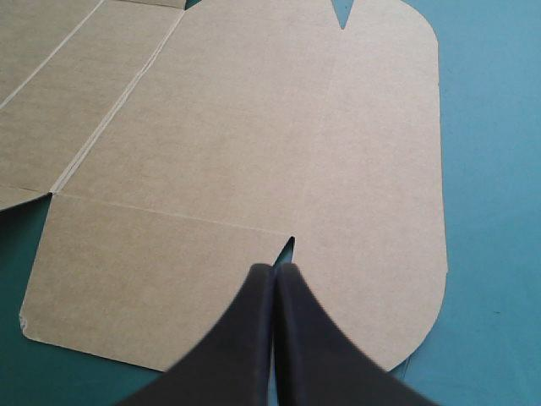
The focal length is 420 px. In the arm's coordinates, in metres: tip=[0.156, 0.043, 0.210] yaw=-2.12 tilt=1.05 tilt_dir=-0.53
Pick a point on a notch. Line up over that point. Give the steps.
Notch: at (289, 245)
Spot straight below the gripper: (275, 400)
Gap right in the image ~ 0.009 m
Gap up in the image ~ 0.094 m
Image right, in the arm's axes = (cos(yaw), sin(yaw)) = (cos(-2.12), sin(-2.12)) = (-0.522, -0.853)
Image up, in the arm's axes = (-sin(yaw), cos(yaw)) = (0.853, -0.522)
Move = gap right * image right + gap up * image up = 0.009 * (-0.522, -0.853) + 0.094 * (0.853, -0.522) = (0.075, -0.057) m
Goal = tip + move = (0.156, 0.043) + (0.075, -0.057) = (0.231, -0.014) m
Distance to move = sqrt(0.075**2 + (-0.057)**2) = 0.094 m
Lined up before moving (within 0.02 m)? 0.094 >= 0.02, so no
